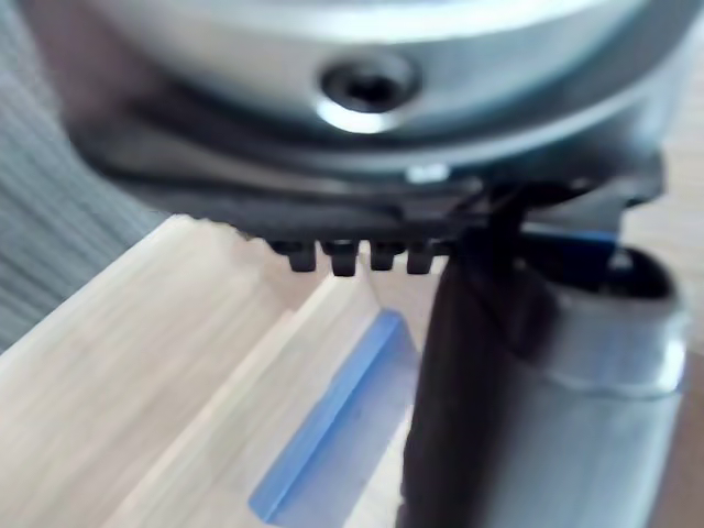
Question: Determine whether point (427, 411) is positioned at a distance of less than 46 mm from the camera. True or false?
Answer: False

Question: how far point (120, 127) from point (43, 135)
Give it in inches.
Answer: 26 in

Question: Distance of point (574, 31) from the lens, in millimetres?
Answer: 41 mm

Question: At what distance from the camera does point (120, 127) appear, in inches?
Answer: 2 in

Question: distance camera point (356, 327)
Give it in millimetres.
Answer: 445 mm

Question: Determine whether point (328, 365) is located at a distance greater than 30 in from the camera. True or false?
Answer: False

